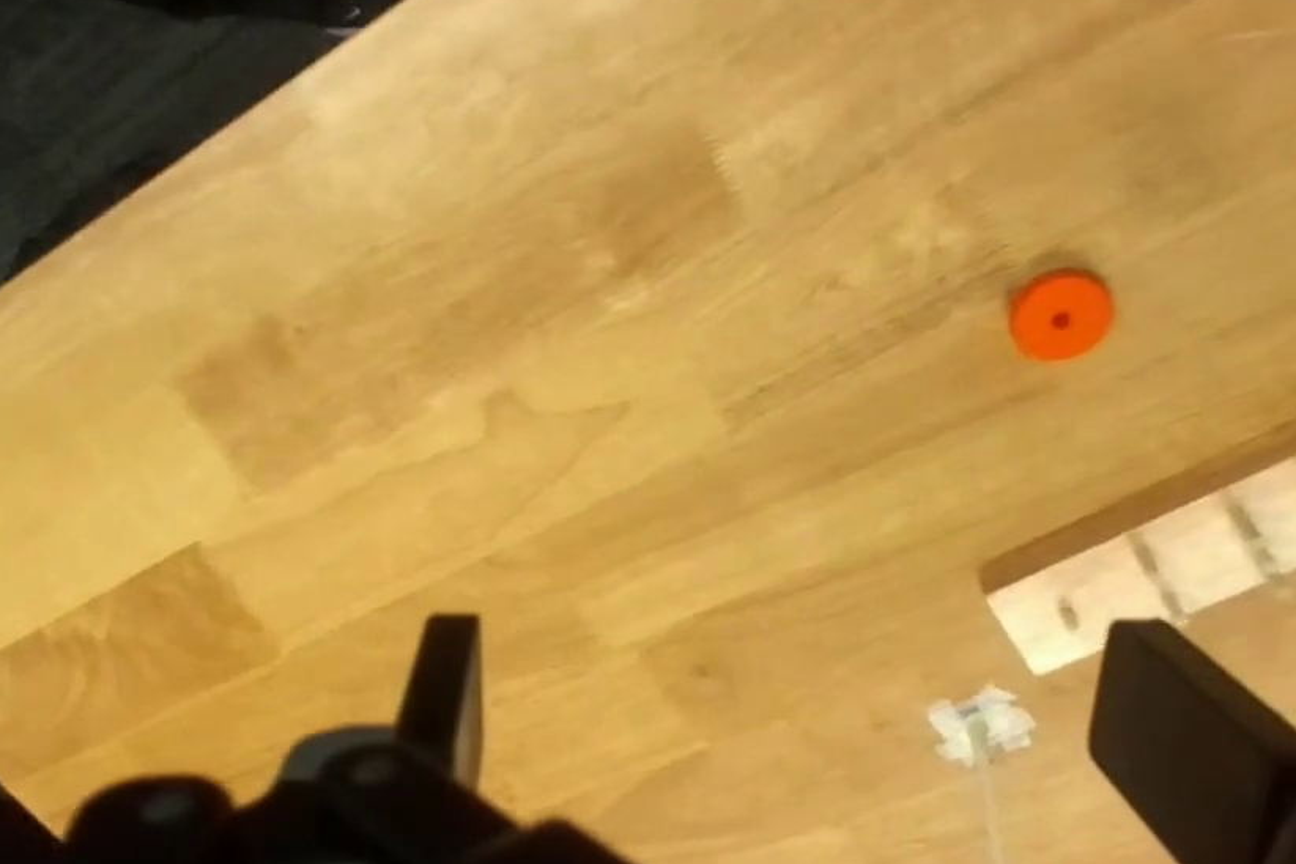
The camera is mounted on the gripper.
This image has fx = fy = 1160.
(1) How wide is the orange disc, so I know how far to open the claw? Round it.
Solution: 4 cm
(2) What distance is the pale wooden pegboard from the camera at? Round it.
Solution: 50 cm
